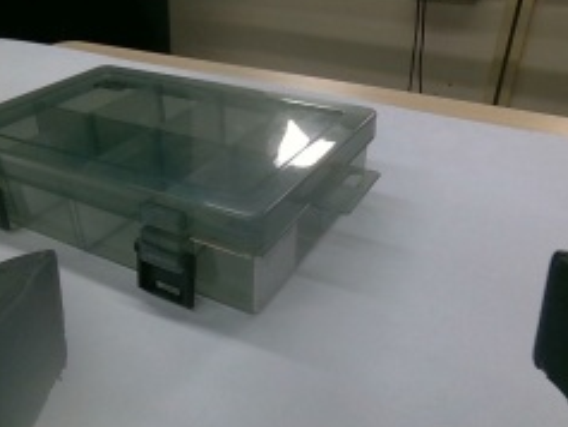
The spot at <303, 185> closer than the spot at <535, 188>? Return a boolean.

True

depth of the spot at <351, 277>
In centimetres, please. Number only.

23.3

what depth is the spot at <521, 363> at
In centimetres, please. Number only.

19.1

